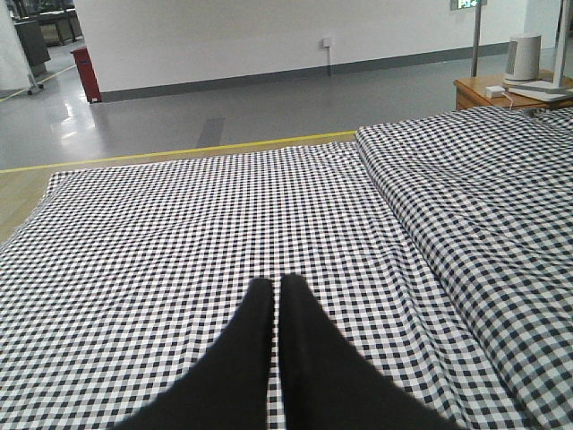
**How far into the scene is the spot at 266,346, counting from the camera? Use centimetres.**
8.3 cm

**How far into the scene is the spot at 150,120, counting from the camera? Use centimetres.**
387.3 cm

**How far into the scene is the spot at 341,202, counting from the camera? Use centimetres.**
110.2 cm

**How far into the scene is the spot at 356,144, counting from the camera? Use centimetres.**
138.5 cm

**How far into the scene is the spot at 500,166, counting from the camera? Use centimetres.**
100.8 cm

